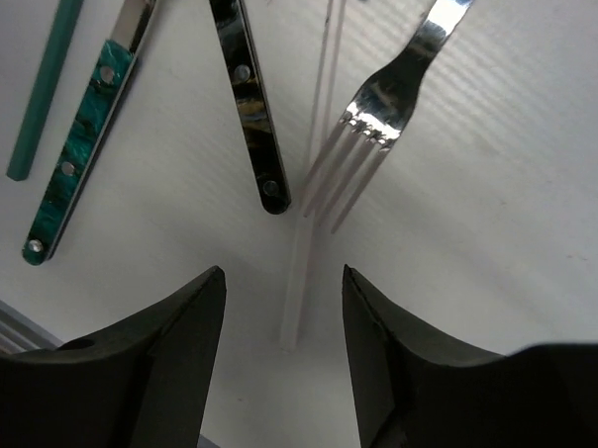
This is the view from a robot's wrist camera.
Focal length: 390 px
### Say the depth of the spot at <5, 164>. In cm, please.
roughly 18.3 centimetres

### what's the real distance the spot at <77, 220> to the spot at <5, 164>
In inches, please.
roughly 1.7 inches

